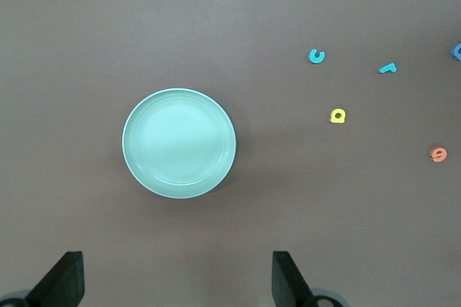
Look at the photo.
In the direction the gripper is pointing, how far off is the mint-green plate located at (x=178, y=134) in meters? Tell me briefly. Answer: About 0.414 m along the axis.
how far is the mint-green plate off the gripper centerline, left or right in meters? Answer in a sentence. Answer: I'd say 0.027 m left.
